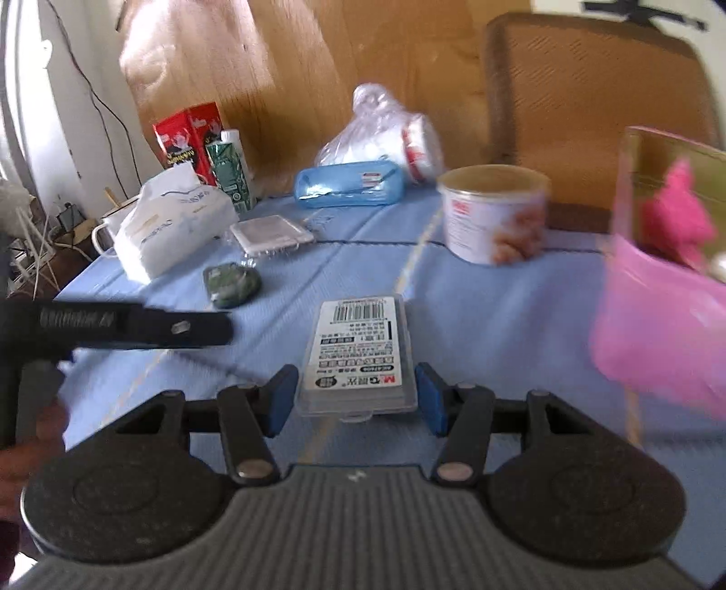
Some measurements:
Q1. What distance is point column 301, row 348 from the camera at?
A. 0.206 m
B. 0.114 m
A1. A. 0.206 m

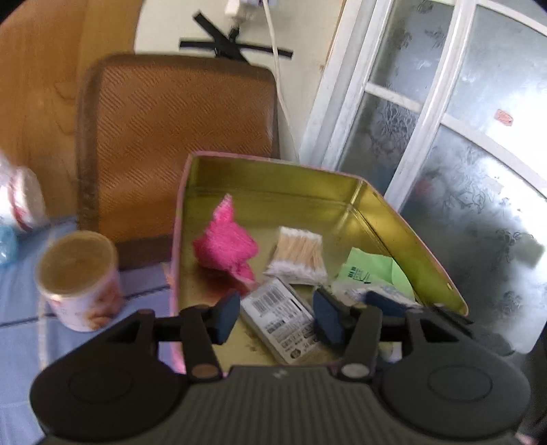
Q2. What distance is point column 211, row 170 from the camera at?
A. 0.354 m
B. 0.636 m
A2. A. 0.354 m

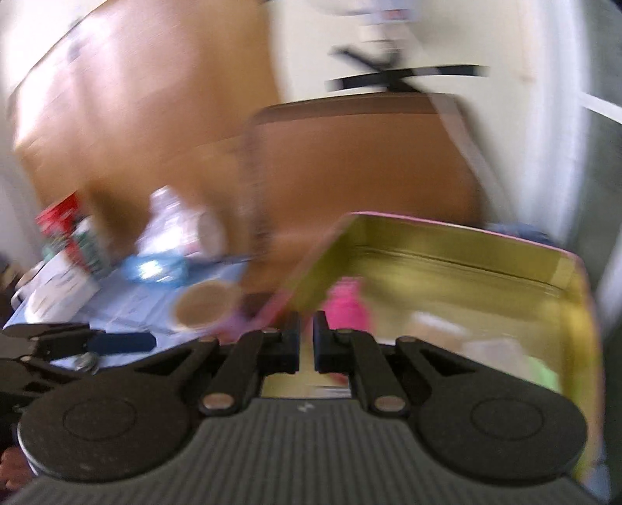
Q3. What distance is point column 343, row 410 from the camera at?
A. 0.099 m
B. 0.332 m
C. 0.054 m
D. 0.182 m
A3. C. 0.054 m

